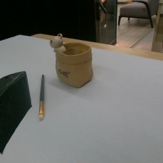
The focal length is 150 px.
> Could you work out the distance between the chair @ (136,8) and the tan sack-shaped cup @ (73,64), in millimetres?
I get 3224 millimetres.
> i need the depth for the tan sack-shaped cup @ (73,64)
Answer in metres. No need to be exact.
Close to 0.29 metres.
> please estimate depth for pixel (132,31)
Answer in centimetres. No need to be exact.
284 centimetres or so.
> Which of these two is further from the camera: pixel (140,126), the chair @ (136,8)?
The chair @ (136,8) sits farther back.
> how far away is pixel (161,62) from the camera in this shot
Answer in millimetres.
I'd say 380 millimetres.
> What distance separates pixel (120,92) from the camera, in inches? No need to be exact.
Maybe 12 inches.
